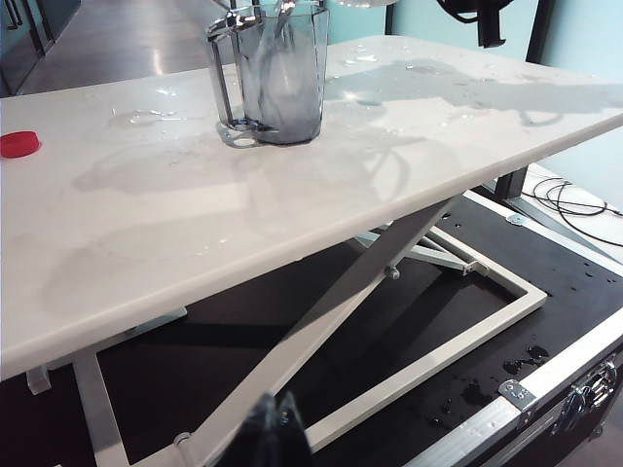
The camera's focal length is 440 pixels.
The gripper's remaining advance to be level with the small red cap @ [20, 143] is 30.9 cm.
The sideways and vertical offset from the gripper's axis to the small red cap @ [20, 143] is 25.4 cm to the left and 3.8 cm down.
